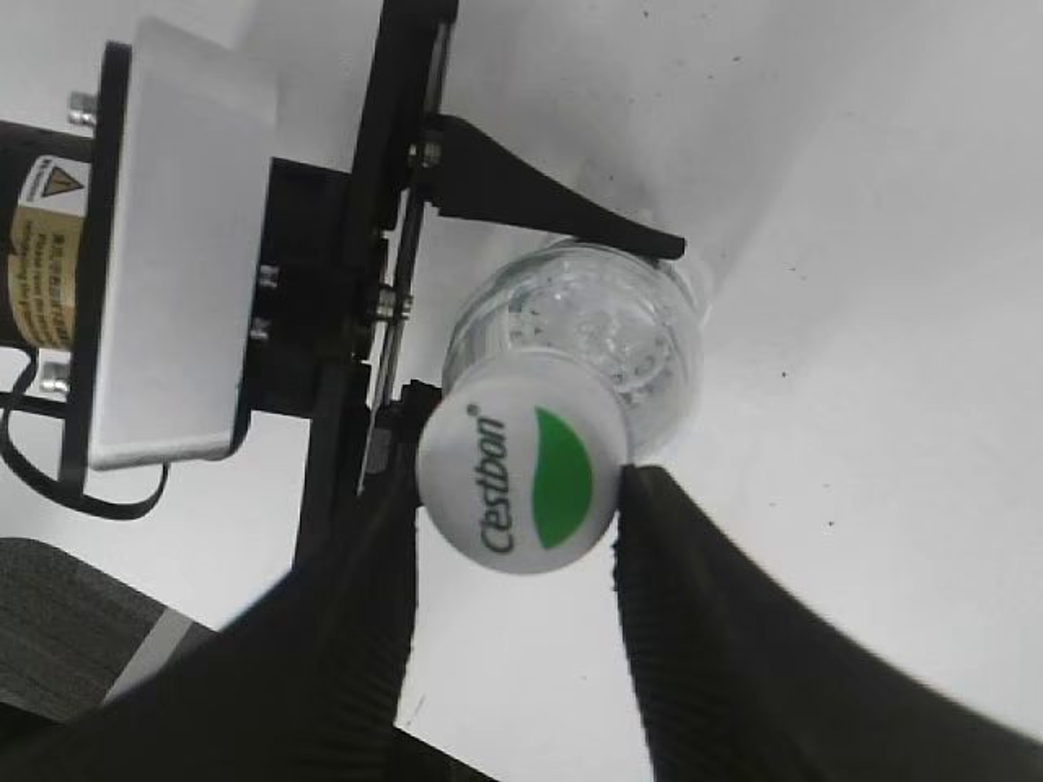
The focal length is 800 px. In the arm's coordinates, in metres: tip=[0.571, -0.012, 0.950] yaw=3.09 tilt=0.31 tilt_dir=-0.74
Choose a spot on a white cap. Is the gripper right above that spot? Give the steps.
White cap: at (522, 470)
Going straight down, the gripper lands at: (518, 529)
Gap right in the image ≈ 0.002 m
Gap up in the image ≈ 0.012 m
Image right, in the arm's axes = (cos(yaw), sin(yaw)) = (cos(3.09), sin(3.09)) = (-0.999, 0.052)
Image up, in the arm's axes = (-sin(yaw), cos(yaw)) = (-0.052, -0.999)
Move = gap right × image right + gap up × image up = 0.002 × (-0.999, 0.052) + 0.012 × (-0.052, -0.999) = (-0.003, -0.012) m
Goal = tip + move = (0.571, -0.012) + (-0.003, -0.012) = (0.568, -0.024) m
Length of the move = √((-0.003)² + (-0.012)²) = 0.012 m
Lined up (within 0.02 m)? 0.012 < 0.02, so yes
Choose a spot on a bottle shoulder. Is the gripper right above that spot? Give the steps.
Bottle shoulder: at (611, 334)
Going straight down, the gripper lands at: (518, 529)
Gap right in the image ≈ 0.008 m
Gap up in the image ≈ 0.018 m
Image right, in the arm's axes = (cos(yaw), sin(yaw)) = (cos(3.09), sin(3.09)) = (-0.999, 0.052)
Image up, in the arm's axes = (-sin(yaw), cos(yaw)) = (-0.052, -0.999)
Move = gap right × image right + gap up × image up = 0.008 × (-0.999, 0.052) + 0.018 × (-0.052, -0.999) = (-0.009, -0.018) m
Goal = tip + move = (0.571, -0.012) + (-0.009, -0.018) = (0.562, -0.030) m
Length of the move = √((-0.009)² + (-0.018)²) = 0.02012 m
Lined up (within 0.02 m)? 0.02012 ≥ 0.02, so no
